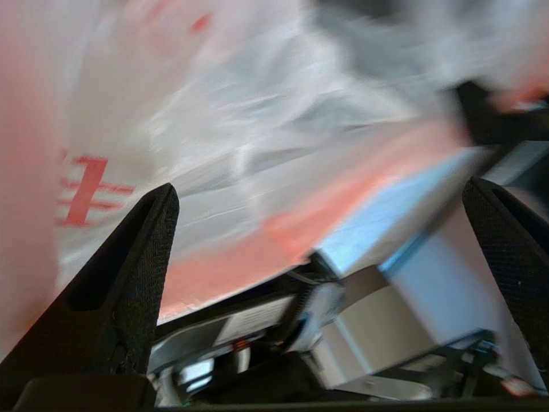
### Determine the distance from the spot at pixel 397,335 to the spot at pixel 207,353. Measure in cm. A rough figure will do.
90

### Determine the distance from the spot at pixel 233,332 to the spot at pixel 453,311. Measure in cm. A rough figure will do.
101

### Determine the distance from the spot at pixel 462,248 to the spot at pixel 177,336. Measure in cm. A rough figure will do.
105

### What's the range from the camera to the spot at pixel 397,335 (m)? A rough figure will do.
1.20

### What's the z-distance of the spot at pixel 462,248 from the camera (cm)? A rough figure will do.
118

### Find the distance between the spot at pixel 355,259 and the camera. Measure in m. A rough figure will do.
1.20

